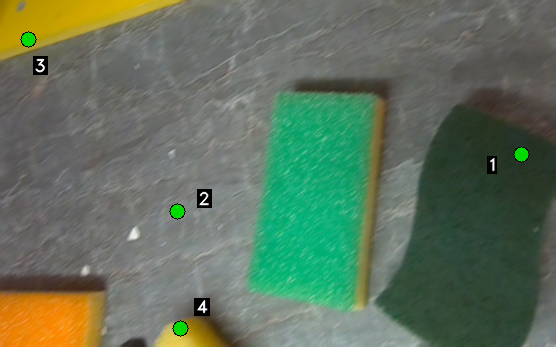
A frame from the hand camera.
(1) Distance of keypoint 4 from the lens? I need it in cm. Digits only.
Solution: 30.1
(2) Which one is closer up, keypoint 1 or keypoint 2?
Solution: keypoint 1
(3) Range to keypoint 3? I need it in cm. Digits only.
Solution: 43.4
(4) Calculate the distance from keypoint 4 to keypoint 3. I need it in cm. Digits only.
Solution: 28.4
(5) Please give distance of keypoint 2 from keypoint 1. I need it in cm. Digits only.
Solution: 23.3
